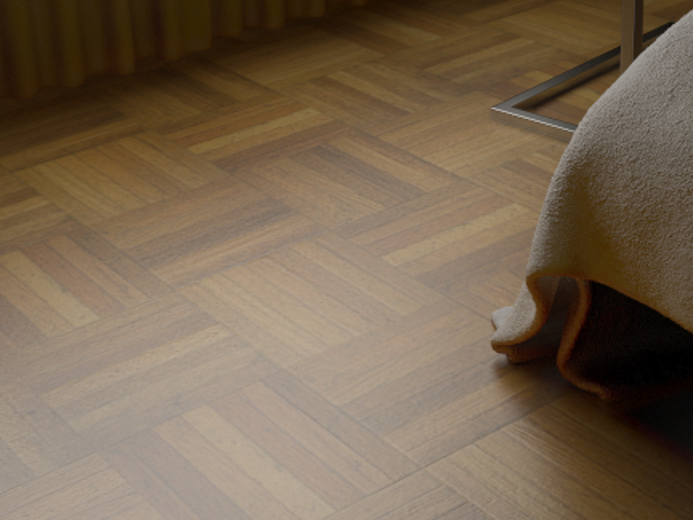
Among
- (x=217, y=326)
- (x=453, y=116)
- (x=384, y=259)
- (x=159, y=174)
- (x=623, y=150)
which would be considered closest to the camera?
(x=623, y=150)

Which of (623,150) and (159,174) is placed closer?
(623,150)

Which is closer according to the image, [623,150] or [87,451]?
[623,150]

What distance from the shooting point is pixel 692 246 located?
1396mm

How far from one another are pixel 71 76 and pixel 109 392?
0.96 metres

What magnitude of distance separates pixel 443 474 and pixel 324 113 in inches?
41.1

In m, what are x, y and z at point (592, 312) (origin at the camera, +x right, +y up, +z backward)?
(0.28, -0.06, -1.67)

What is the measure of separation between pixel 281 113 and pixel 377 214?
1.46ft

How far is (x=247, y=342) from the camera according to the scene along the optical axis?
5.91 ft

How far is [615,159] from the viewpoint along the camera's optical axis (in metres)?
1.47

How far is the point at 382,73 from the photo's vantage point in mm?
2621

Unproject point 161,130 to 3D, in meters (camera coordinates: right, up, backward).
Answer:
(-0.32, 0.22, -2.43)

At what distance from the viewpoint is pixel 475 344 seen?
1.77 metres

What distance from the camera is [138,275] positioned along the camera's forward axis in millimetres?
1972

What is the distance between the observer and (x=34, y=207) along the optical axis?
218cm

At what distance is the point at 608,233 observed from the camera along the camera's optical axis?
1486 millimetres

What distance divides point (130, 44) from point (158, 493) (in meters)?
1.22

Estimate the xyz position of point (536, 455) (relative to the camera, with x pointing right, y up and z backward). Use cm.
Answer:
(20, -21, -157)

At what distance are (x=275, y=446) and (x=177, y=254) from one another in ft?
1.63

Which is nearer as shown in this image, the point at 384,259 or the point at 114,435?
the point at 114,435

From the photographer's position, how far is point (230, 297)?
1.90 meters

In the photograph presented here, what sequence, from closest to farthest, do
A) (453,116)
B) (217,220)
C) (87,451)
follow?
1. (87,451)
2. (217,220)
3. (453,116)

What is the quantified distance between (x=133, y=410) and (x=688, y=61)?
2.44ft
